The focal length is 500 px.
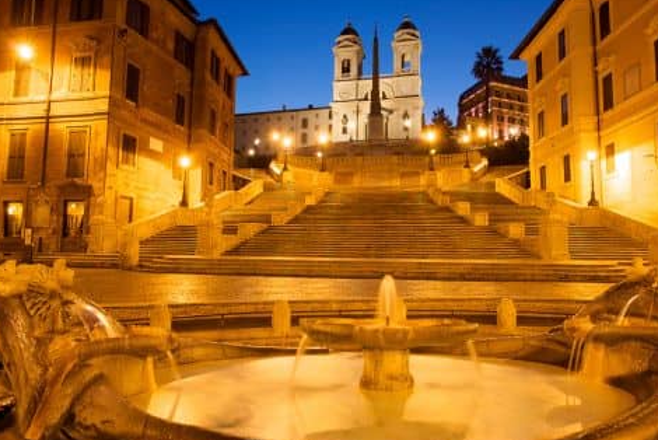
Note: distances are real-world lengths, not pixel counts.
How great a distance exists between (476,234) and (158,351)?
56.2 feet

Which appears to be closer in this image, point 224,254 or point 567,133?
point 224,254

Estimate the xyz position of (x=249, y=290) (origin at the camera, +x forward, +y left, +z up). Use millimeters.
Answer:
(11308, 1799, -1612)

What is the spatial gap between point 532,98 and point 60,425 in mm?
37858

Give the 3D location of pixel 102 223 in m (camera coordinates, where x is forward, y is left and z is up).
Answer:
(22.12, 10.02, -0.16)

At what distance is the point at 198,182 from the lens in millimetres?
33760

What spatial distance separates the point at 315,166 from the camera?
4752 centimetres

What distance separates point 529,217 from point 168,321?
1992 centimetres

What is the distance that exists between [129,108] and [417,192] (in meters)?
17.2

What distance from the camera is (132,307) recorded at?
681 centimetres

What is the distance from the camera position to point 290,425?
4.15 meters

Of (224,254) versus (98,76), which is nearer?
(224,254)

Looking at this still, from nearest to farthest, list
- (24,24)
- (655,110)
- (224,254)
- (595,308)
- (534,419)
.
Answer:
1. (534,419)
2. (595,308)
3. (224,254)
4. (655,110)
5. (24,24)

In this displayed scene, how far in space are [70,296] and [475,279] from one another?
39.6 ft

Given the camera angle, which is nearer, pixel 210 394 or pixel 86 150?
pixel 210 394

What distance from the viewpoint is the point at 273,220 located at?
73.9ft

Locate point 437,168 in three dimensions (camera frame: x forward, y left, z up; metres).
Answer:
(44.67, -9.78, 4.60)

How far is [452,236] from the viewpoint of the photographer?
19876 mm

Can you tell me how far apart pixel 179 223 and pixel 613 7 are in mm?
25717

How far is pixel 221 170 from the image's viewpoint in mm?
38456

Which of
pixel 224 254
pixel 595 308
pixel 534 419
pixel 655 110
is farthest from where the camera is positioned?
pixel 655 110

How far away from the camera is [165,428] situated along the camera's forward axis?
117 inches

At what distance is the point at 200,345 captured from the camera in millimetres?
5993
